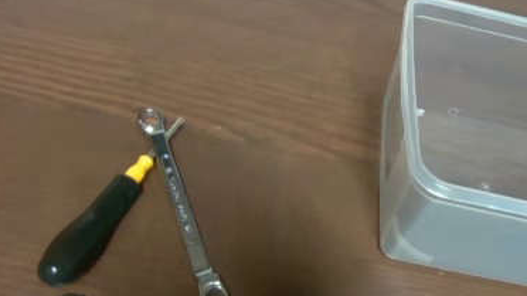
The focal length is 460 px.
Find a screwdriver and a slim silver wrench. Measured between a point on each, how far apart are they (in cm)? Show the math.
Screwdriver: at (77, 247), depth ≈ 26.6 cm
Slim silver wrench: at (213, 289), depth ≈ 27.5 cm
Difference in the image plane ≈ 8.2 cm
Depth difference = 27.5 - 26.6 = 0.9 cm
Total distance = √(difference in the image plane² + depth difference²) = √(8.2² + 0.9²) = 8.2 cm
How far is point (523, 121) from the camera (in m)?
0.412
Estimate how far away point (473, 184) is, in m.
0.364
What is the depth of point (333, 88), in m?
0.424
